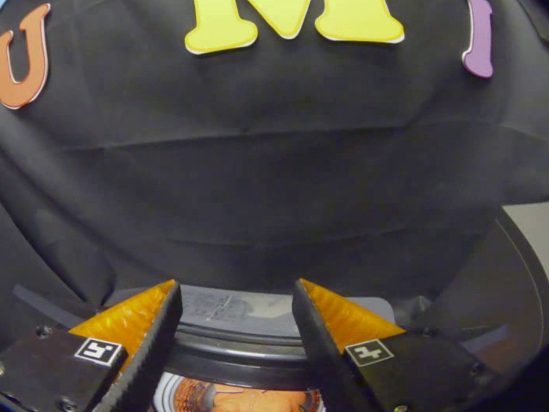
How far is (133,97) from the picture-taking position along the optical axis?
14.78 inches

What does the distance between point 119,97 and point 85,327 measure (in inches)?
18.67

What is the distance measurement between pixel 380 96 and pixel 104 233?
816 millimetres

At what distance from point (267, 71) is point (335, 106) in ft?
0.431

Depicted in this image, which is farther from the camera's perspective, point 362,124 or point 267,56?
point 362,124

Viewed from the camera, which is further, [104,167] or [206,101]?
[104,167]

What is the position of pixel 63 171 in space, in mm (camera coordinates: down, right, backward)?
(-95, -561, -492)

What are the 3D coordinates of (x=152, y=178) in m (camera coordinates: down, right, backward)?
(-0.067, -0.264, -0.500)

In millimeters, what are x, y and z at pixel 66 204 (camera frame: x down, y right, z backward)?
(11, -613, -566)

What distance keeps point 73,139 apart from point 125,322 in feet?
1.888

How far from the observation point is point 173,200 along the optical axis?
54.1 cm

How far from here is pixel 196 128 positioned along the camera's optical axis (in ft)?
1.379

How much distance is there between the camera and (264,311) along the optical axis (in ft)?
0.966

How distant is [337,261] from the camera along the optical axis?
657mm

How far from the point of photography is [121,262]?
0.739m

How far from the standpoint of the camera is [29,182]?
505 millimetres

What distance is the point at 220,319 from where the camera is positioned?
0.283 metres

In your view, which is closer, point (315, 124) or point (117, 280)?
point (315, 124)

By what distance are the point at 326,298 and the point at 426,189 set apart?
0.494 m

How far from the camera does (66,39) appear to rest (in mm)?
263

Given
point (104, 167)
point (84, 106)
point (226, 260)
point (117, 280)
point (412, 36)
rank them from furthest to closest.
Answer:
1. point (117, 280)
2. point (226, 260)
3. point (104, 167)
4. point (84, 106)
5. point (412, 36)

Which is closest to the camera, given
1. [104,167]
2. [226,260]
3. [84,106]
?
[84,106]

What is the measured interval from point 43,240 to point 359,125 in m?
1.040
